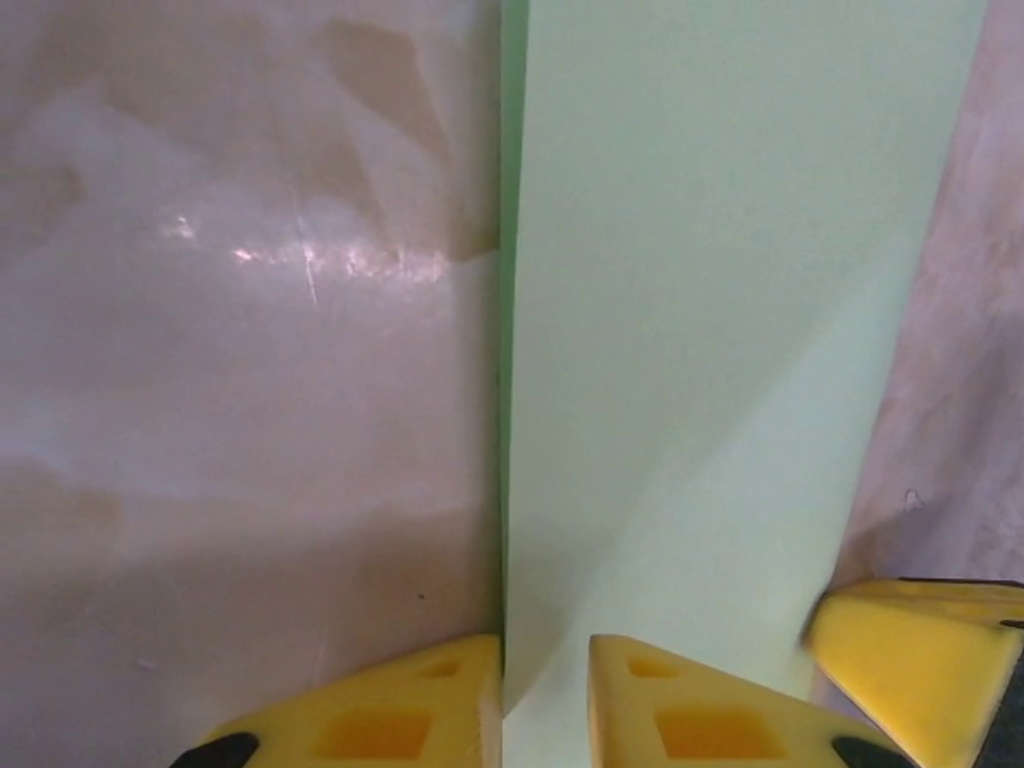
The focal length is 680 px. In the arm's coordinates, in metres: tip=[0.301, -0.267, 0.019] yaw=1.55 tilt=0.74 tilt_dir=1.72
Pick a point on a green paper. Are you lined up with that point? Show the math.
Green paper: at (735, 155)
Going straight down, the gripper lands at: (529, 654)
Error right in the image ≈ 0.036 m
Error up in the image ≈ 0.067 m
Image right, in the arm's axes = (cos(yaw), sin(yaw)) = (cos(1.55), sin(1.55)) = (0.021, 1.000)
Image up, in the arm's axes = (-sin(yaw), cos(yaw)) = (-1.000, 0.021)
Move = error right × image right + error up × image up = 0.036 × (0.021, 1.000) + 0.067 × (-1.000, 0.021) = (-0.066, 0.037) m
New position = tip + move = (0.301, -0.267) + (-0.066, 0.037) = (0.235, -0.230) m
Length of the move = √((-0.066)² + 0.037²) = 0.076 m
Lined up (within 0.02 m)? 0.076 ≥ 0.02, so no
